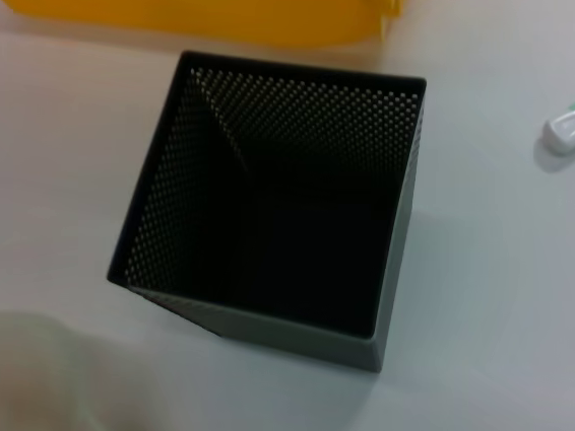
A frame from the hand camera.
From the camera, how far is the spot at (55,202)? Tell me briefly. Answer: The spot at (55,202) appears at a camera distance of 12.1in.
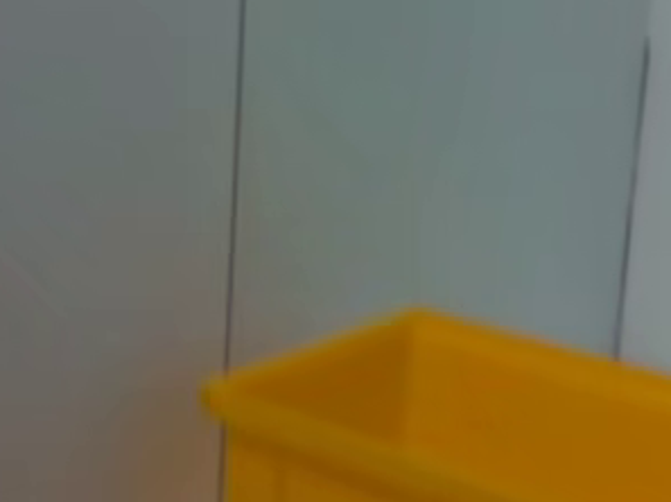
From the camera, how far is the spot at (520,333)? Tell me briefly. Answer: The spot at (520,333) appears at a camera distance of 32.2in.
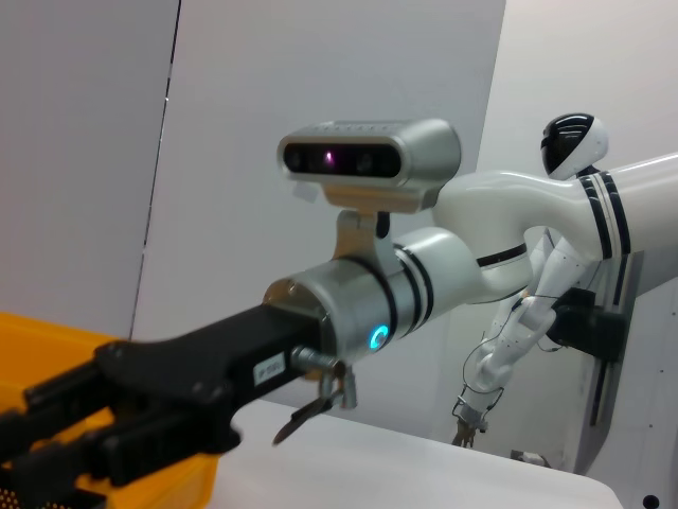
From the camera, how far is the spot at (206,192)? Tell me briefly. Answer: The spot at (206,192) appears at a camera distance of 32.7in.
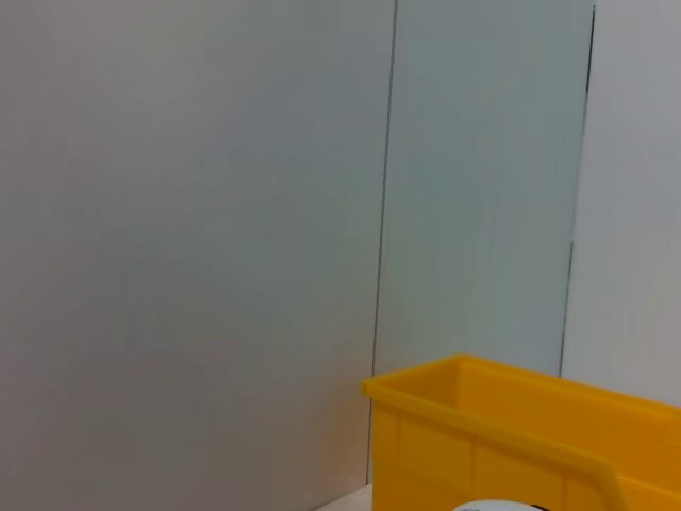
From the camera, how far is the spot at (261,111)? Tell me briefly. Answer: The spot at (261,111) appears at a camera distance of 18.3in.
